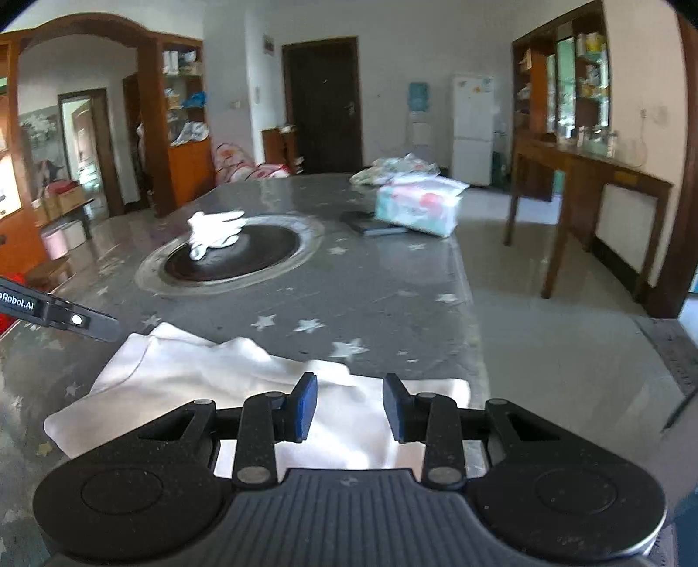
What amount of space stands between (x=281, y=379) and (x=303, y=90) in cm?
465.9

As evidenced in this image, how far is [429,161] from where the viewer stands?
3.81 meters

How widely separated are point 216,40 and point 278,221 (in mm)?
3877

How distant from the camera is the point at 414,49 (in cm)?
315.2

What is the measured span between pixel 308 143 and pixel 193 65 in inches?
78.12

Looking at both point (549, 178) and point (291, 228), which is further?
point (549, 178)

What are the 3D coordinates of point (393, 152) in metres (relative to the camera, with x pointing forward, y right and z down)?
(3.974, 0.600, -1.988)

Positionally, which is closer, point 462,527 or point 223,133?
point 462,527

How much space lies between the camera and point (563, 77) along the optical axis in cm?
236.5

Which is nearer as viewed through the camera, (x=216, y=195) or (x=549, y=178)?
(x=216, y=195)

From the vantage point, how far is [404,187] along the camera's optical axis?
466mm

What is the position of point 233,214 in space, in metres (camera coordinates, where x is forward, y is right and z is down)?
(0.552, -0.210, -0.159)

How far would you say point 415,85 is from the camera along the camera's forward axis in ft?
11.13

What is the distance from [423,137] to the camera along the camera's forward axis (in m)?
3.73

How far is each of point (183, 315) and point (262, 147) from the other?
383.9cm

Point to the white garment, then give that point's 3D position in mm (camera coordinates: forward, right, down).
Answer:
(183,374), at (223, -128, 56)

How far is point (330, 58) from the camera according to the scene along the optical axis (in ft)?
11.29

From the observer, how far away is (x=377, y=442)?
172 mm
